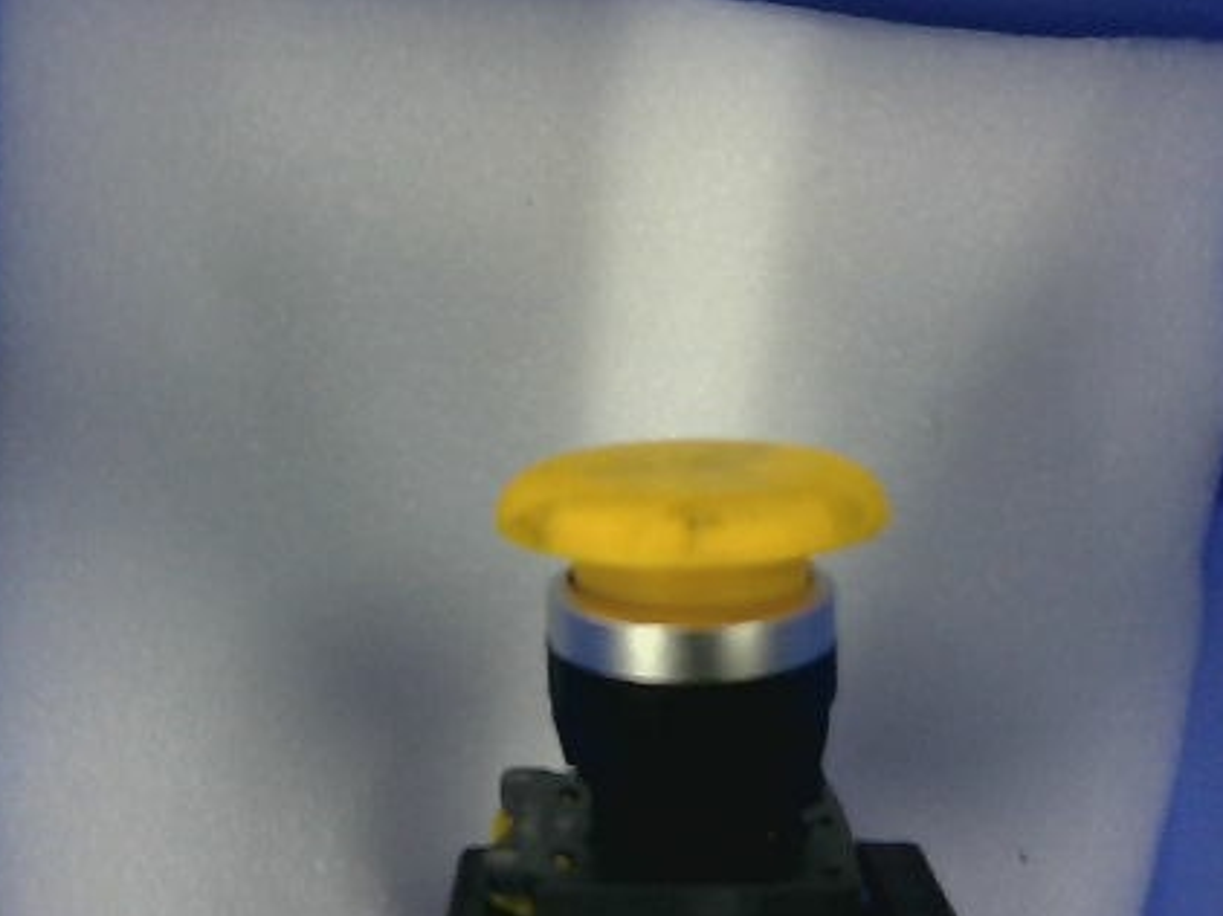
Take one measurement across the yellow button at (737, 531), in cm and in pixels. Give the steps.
Real size ~ 4.2 cm
Endpoints: (502, 531), (876, 531)
Size in the image = 876 - 502 = 374 px
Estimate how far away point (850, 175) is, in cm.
18.6
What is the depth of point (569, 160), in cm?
18.4
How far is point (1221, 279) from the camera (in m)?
0.190
